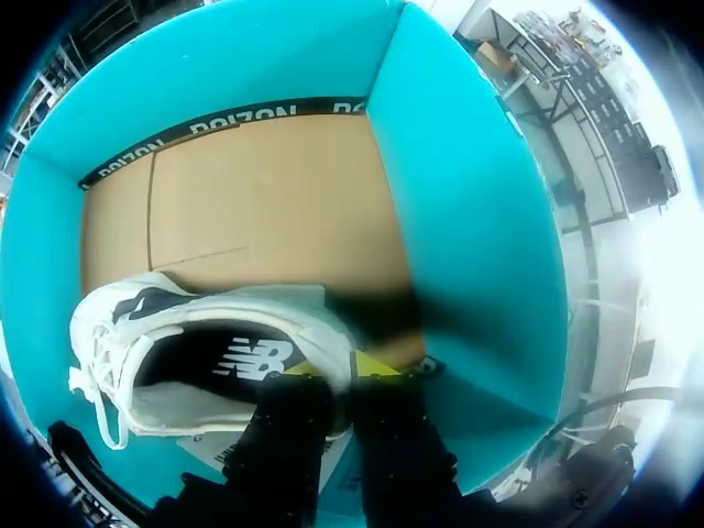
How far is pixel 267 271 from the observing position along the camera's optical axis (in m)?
0.191

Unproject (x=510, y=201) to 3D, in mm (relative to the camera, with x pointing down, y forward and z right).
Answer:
(-30, 86, 78)

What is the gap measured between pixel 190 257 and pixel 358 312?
0.162 meters

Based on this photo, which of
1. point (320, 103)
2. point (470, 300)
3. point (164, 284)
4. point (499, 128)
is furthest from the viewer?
point (320, 103)

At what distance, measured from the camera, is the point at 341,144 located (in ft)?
0.693

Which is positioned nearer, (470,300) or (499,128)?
(499,128)

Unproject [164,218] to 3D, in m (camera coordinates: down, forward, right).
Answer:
(-0.048, 0.178, -0.181)

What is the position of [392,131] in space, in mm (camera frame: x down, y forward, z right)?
(-120, 179, 42)

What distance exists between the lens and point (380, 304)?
202 mm

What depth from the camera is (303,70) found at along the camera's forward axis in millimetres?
147

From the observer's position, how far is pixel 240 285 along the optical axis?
187mm

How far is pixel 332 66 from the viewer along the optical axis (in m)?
0.147

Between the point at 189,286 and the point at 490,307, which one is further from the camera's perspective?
the point at 189,286

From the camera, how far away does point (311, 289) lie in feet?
0.603

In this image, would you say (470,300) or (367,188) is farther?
(367,188)

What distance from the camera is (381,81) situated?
0.537ft

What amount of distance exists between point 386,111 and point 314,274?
164mm

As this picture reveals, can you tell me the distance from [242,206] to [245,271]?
59 millimetres

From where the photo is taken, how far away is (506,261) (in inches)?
3.81

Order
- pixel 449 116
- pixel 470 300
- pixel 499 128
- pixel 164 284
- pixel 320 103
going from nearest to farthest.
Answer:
1. pixel 499 128
2. pixel 449 116
3. pixel 470 300
4. pixel 164 284
5. pixel 320 103

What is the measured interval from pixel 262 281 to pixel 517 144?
0.200 metres

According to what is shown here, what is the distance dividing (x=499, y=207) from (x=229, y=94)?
0.229m

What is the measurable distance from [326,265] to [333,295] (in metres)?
0.026
